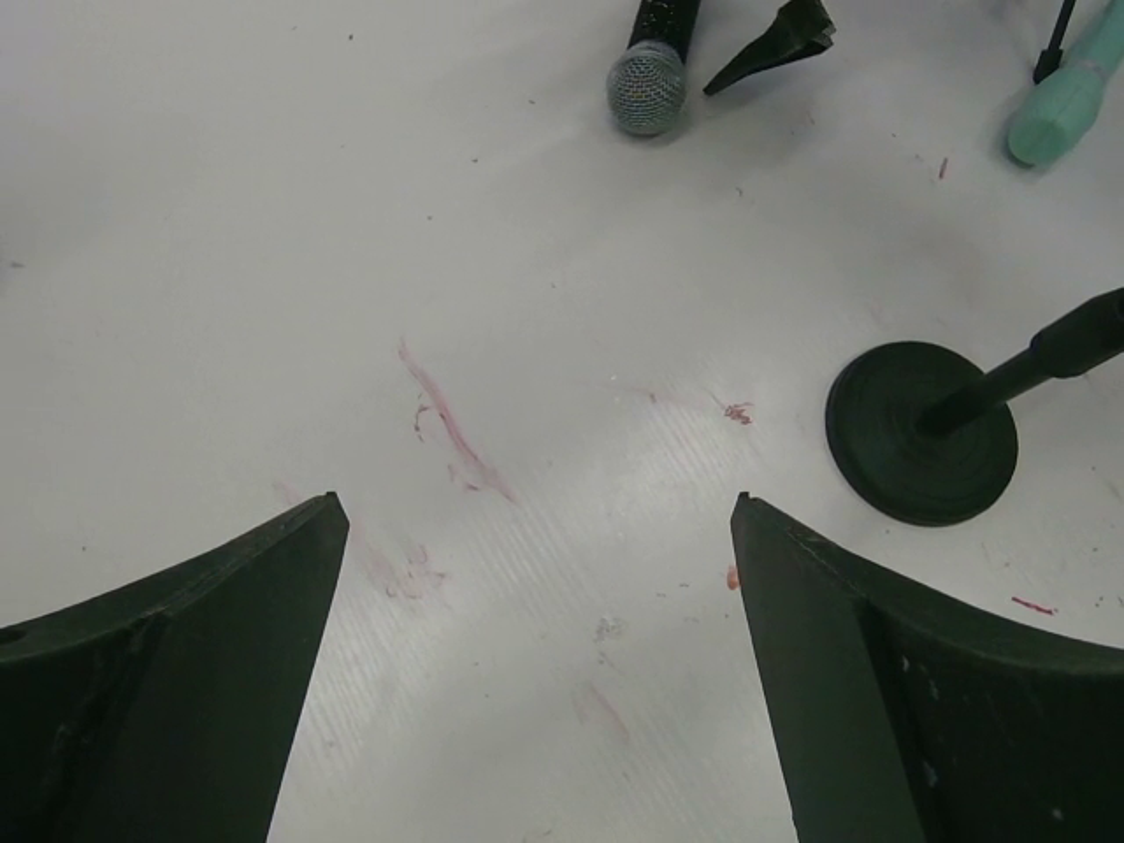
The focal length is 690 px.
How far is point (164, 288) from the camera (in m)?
0.381
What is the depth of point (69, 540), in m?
0.334
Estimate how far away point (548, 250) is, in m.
0.414
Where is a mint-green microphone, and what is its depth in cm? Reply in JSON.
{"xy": [1059, 109], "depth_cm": 44.1}
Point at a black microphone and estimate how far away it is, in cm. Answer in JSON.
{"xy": [645, 86], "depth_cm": 40.7}
